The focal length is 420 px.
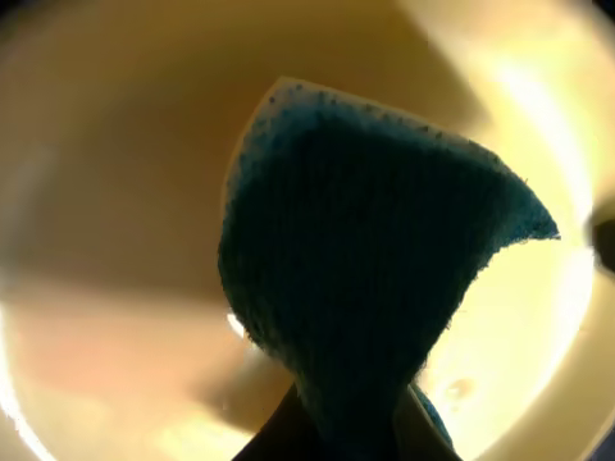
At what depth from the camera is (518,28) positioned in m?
0.092

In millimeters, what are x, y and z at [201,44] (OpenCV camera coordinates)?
(-20, -36, 82)

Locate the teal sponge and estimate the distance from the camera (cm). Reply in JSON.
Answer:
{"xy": [372, 258], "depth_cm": 6.5}

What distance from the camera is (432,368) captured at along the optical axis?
0.414 feet

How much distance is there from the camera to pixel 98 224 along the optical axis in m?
0.090

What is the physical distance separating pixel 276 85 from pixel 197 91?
0.61 inches

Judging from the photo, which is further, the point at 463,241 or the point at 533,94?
the point at 533,94

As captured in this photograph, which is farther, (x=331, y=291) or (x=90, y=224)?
(x=90, y=224)

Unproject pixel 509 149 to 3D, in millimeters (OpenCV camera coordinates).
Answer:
(52, -21, 103)

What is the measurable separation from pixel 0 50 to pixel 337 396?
3.22 inches

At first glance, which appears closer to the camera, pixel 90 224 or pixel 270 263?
pixel 270 263

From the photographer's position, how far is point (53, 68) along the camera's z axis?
7.9 cm

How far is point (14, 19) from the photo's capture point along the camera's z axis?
78 millimetres

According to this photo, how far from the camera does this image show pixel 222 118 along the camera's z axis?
3.42 inches

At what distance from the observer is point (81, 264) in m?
0.093

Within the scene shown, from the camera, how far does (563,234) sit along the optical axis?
0.117 meters

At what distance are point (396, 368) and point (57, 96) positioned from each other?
78mm

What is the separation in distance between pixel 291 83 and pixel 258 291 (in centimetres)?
4.3
